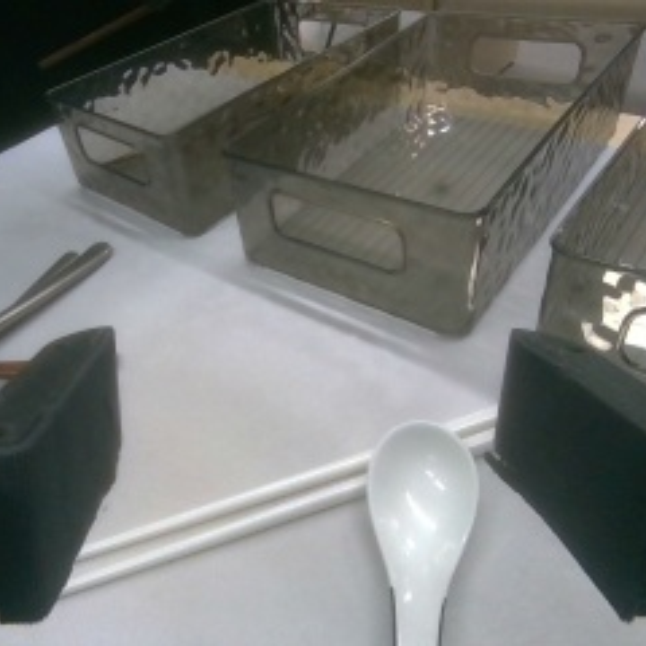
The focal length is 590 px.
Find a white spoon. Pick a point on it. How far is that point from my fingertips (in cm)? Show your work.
Where the fingertips would meet: at (301, 357), depth ≈ 11.2 cm
White spoon: at (423, 472), depth ≈ 23.6 cm
Forward = object depth − fingertip depth = 23.6 − 11.2 = 12.4 cm
Right of the fingertips ≈ 5.9 cm
Down from the fingertips ≈ 5.4 cm
Total distance = √(forward² + right² + down²) = √(12.4² + 5.9² + 5.4²) = 14.8 cm
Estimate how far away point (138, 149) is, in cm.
38.5
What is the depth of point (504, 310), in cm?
31.4
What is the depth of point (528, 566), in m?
0.22
